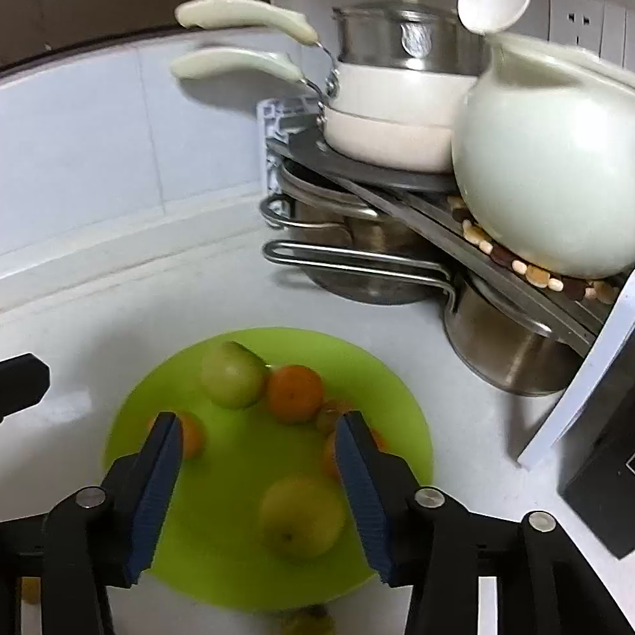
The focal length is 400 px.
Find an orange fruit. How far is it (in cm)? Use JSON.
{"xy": [294, 398], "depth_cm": 26.4}
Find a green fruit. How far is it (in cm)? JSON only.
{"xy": [233, 377], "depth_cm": 27.2}
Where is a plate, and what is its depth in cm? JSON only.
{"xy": [211, 557], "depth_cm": 20.3}
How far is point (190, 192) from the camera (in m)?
0.460
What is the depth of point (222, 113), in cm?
41.4
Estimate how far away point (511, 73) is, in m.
0.154
